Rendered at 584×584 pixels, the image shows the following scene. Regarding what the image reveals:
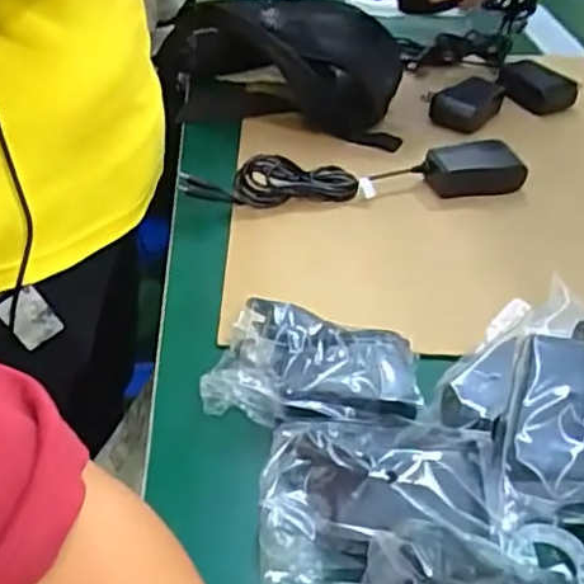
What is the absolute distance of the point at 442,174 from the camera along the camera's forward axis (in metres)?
0.589

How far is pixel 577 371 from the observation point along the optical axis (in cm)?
36.8

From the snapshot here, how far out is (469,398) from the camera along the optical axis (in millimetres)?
405

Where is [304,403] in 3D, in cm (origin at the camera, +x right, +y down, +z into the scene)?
(0.6, 5.9, 39.6)

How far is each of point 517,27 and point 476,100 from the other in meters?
0.170

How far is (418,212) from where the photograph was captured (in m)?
0.594

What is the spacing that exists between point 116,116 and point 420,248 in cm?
25.1

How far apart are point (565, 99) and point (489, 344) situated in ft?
1.232

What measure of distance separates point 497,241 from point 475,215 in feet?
0.093

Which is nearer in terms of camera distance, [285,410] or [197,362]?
[285,410]

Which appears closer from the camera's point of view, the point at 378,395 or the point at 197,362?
the point at 378,395

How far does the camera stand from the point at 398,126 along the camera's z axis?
0.701m

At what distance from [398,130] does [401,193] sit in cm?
11.8

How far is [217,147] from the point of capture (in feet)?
2.325

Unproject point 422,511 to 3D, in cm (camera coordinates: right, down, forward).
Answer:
(5.7, 9.6, 33.6)

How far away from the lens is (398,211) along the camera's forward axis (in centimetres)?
59.6

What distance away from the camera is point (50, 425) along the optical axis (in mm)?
296

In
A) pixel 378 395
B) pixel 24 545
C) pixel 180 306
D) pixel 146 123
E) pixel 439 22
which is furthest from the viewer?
pixel 439 22

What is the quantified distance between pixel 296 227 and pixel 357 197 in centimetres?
5.6

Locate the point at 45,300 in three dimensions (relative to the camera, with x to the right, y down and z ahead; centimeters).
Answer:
(-17.1, 0.6, 50.0)

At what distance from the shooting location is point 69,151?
0.470 metres

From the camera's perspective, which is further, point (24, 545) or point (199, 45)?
point (199, 45)

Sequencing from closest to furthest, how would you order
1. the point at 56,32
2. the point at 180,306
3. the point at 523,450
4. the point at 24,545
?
the point at 24,545 < the point at 523,450 < the point at 56,32 < the point at 180,306
